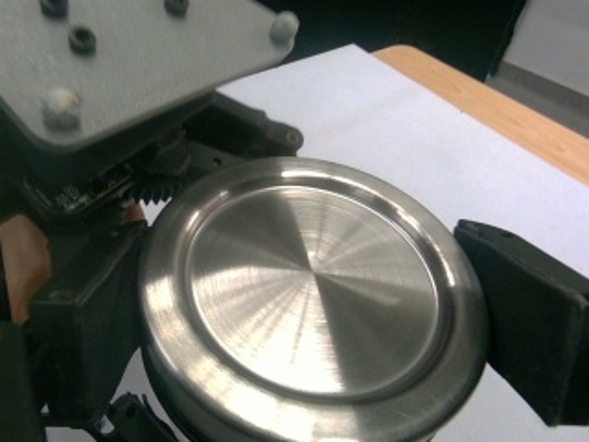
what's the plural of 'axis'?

The plural of 'axis' is 'axes'.

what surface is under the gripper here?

It's a white sheet laid over a light wood-coloured tabletop.

Give the depth of the round brushed-steel lid located at (308, 297) relative to the camera. (Unit: centimetres)

7.8 cm

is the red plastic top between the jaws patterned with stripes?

The top between the jaws isn't red plastic, it's silver brushed metal with no stripe pattern, just a radial sheen.

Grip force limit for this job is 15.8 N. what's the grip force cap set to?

The grip force is capped at 15.8 N.

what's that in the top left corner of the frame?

a grey plate with bolts in it

Which of point (238, 24) or point (286, 85) is the shorter distance from the camera?

point (238, 24)

What's the z-distance of point (380, 212) from the camera? (Unit: centimetres)

9.5 cm

